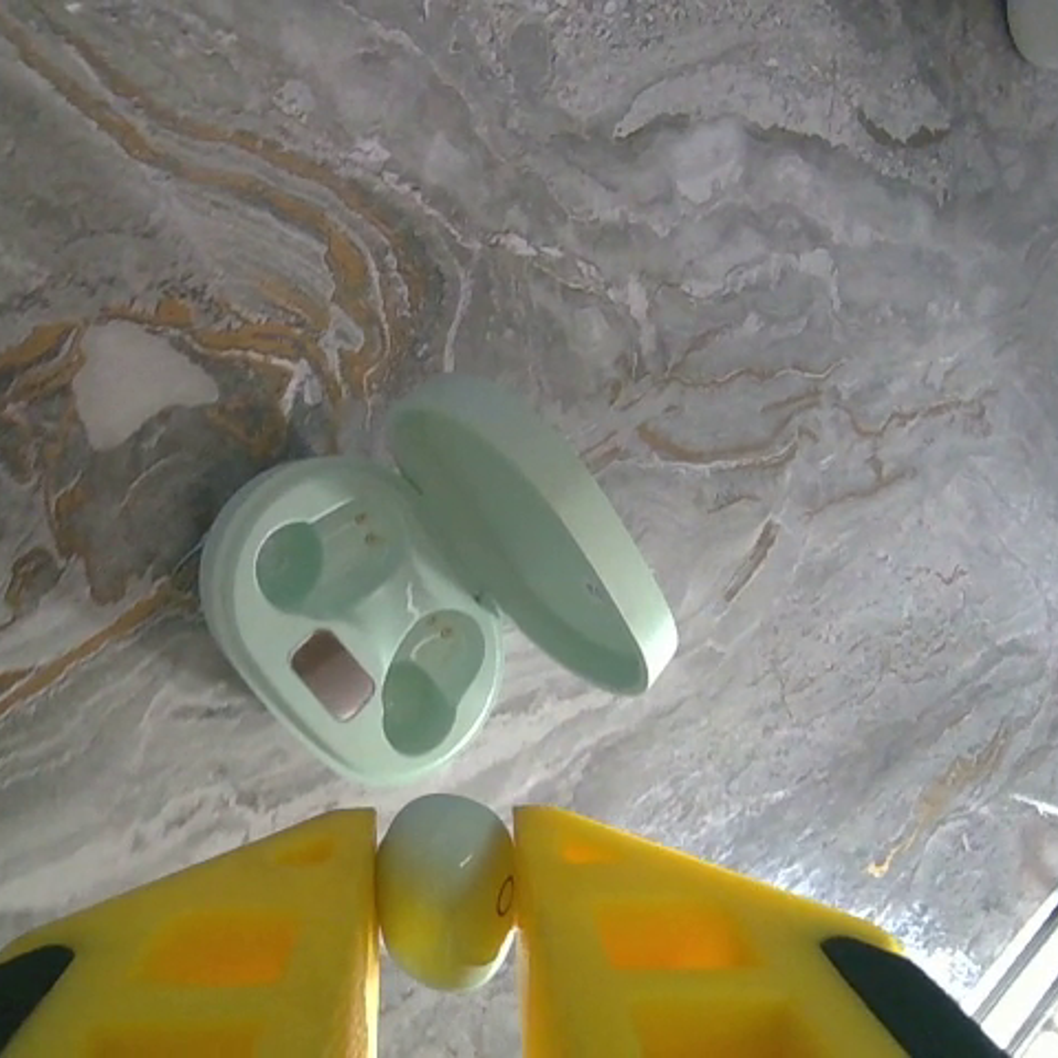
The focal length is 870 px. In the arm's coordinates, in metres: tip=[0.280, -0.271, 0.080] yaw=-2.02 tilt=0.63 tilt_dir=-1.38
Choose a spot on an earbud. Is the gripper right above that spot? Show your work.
Earbud: at (446, 909)
Going straight down, the gripper lands at: (439, 855)
Error right in the image ≈ -0.006 m
Error up in the image ≈ 0.001 m
Image right, in the arm's axes = (cos(yaw), sin(yaw)) = (cos(-2.02), sin(-2.02)) = (-0.434, -0.901)
Image up, in the arm's axes = (-sin(yaw), cos(yaw)) = (0.901, -0.434)
Move = error right × image right + error up × image up = -0.006 × (-0.434, -0.901) + 0.001 × (0.901, -0.434) = (0.004, 0.005) m
New position = tip + move = (0.280, -0.271) + (0.004, 0.005) = (0.284, -0.266) m
Length of the move = √(0.004² + 0.005²) = 0.006 m
Lined up (within 0.02 m)? 0.006 < 0.02, so yes
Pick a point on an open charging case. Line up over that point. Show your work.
Open charging case: at (351, 629)
Going straight down, the gripper lands at: (439, 855)
Error right in the image ≈ 0.010 m, after correcting for the viewing angle (in raw pixels, the point is left of the landing spot)
Error up in the image ≈ 0.016 m
Image right, in the arm's axes = (cos(yaw), sin(yaw)) = (cos(-2.02), sin(-2.02)) = (-0.434, -0.901)
Image up, in the arm's axes = (-sin(yaw), cos(yaw)) = (0.901, -0.434)
Move = error right × image right + error up × image up = 0.010 × (-0.434, -0.901) + 0.016 × (0.901, -0.434) = (0.010, -0.016) m
New position = tip + move = (0.280, -0.271) + (0.010, -0.016) = (0.290, -0.287) m
Length of the move = √(0.010² + (-0.016)²) = 0.019 m
Lined up already (within 0.02 m)? 0.019 < 0.02, so yes
